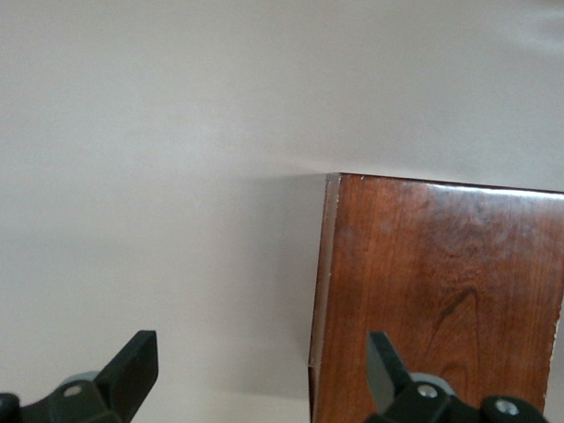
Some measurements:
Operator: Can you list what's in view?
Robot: Two black gripper fingers, a brown wooden object, a pale plain surface
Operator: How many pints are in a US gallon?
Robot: 8 pints
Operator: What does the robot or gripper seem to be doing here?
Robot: Possibly approaching a piece of furniture
Operator: In this picture, how far from the camera is point (120, 302), in mm? Just the number.
Robot: 643
Operator: point (265, 394) vs point (539, 323), which is further away
Robot: point (265, 394)
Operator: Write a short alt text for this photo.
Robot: Black gripper fingers in front of a glossy brown wooden object against a pale background.
